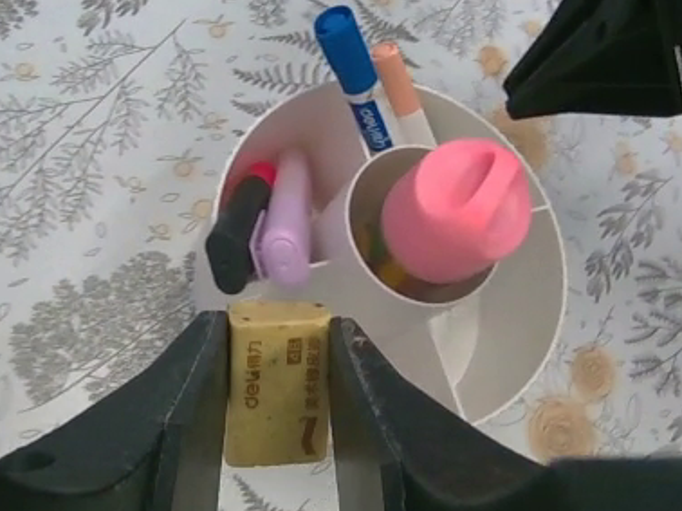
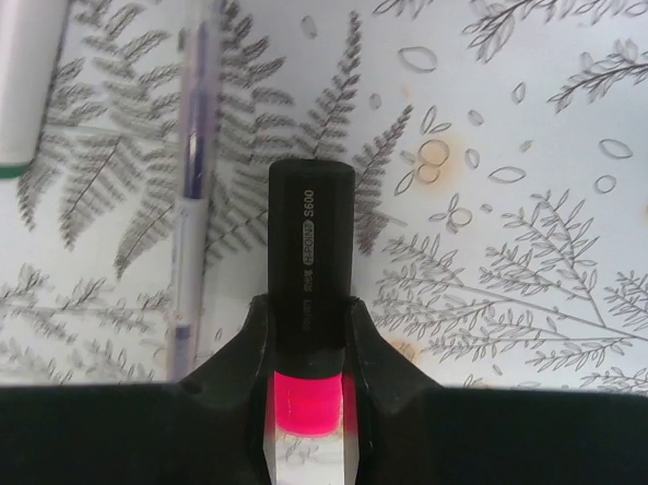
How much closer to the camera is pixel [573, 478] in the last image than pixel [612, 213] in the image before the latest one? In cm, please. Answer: 41.3 cm
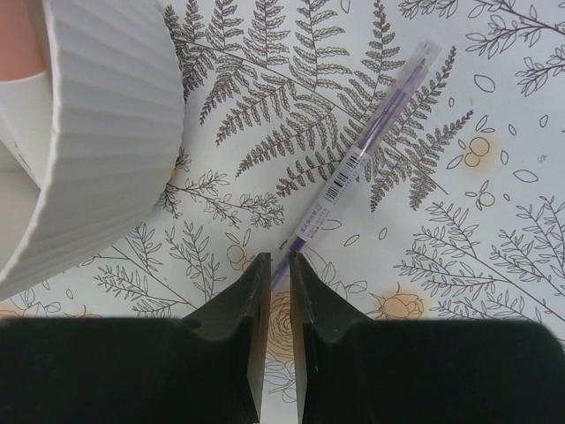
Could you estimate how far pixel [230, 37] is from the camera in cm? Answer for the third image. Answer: 15.8 cm
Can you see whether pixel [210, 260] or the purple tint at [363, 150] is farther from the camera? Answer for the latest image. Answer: pixel [210, 260]
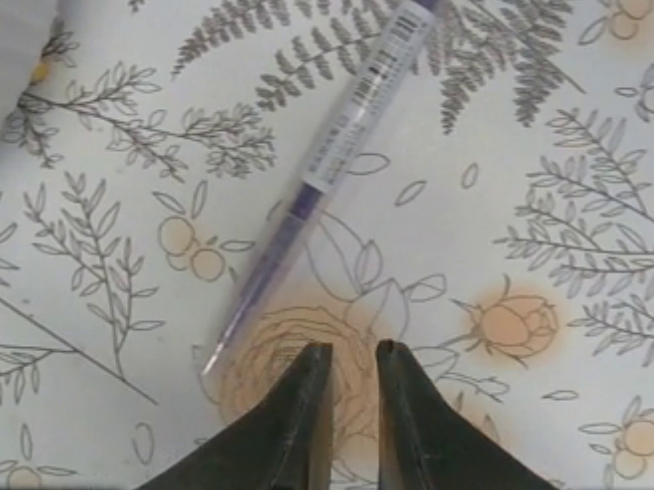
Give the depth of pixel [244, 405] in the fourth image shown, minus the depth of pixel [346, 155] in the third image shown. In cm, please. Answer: 4.6 cm
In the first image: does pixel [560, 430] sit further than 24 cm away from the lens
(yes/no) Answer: yes
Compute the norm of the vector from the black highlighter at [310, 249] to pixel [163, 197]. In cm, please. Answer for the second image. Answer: 4.9 cm
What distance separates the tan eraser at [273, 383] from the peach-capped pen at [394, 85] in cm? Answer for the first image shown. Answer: 17.2 cm
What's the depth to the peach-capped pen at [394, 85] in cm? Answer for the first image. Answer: 28.2 cm
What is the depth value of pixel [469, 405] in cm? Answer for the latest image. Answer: 19.8 cm
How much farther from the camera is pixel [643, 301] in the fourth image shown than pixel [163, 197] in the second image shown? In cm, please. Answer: 6.1 cm
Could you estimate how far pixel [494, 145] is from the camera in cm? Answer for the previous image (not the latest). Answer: 15.3 cm
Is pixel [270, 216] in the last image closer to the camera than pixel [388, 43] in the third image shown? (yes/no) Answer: no
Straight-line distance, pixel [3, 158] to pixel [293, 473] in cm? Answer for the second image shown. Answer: 18.0 cm
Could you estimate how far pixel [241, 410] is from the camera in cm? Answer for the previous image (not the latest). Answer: 7.2 cm
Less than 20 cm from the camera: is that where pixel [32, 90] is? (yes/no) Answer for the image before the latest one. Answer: yes
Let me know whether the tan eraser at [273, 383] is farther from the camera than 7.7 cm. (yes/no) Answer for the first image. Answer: yes
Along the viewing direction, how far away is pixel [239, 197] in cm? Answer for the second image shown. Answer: 13.3 cm
